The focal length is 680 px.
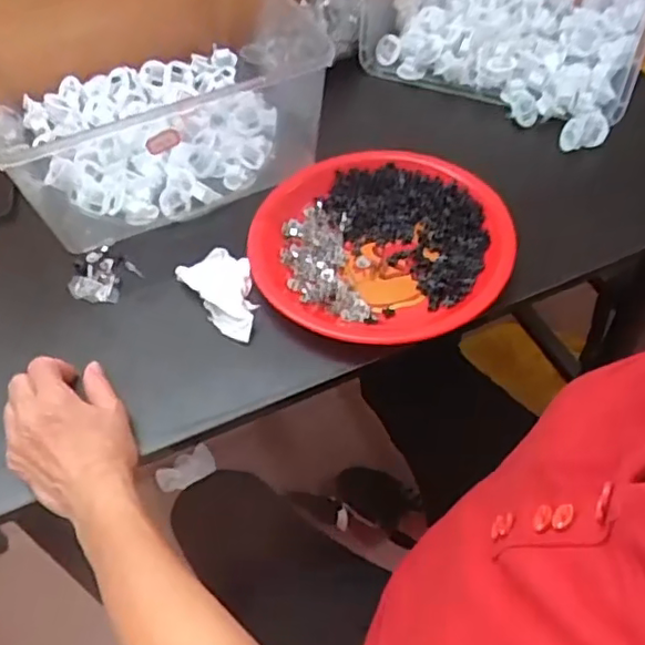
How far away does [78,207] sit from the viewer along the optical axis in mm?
681

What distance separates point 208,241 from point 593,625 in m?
0.488

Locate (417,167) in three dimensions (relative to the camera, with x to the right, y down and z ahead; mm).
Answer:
(93, -151, 669)

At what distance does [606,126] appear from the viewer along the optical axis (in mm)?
688

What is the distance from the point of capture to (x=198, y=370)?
56.7 centimetres

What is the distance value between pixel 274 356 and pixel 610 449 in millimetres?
318

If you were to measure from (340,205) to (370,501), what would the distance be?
761 millimetres

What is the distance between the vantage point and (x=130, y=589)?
402 mm

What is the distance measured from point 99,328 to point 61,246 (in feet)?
0.341

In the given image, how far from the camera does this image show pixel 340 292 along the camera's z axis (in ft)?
1.954

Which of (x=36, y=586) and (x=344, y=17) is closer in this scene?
(x=344, y=17)

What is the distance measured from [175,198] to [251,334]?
18.0cm

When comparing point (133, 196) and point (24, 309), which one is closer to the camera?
point (24, 309)

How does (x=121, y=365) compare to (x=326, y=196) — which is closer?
(x=121, y=365)

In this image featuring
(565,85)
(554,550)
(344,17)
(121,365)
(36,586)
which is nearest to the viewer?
(554,550)

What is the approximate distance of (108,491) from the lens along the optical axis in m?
0.458

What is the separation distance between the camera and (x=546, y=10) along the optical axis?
0.771 m

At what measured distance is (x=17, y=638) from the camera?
1.161m

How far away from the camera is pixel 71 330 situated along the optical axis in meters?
0.595

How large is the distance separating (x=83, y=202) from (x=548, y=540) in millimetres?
555

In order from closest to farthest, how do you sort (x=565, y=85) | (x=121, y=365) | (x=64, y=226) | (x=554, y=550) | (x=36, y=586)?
1. (x=554, y=550)
2. (x=121, y=365)
3. (x=64, y=226)
4. (x=565, y=85)
5. (x=36, y=586)

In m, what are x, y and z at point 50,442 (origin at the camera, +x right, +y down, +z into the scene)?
(-0.194, 0.086, 0.488)

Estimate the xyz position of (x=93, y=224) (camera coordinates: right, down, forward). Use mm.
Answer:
(-224, -96, 669)
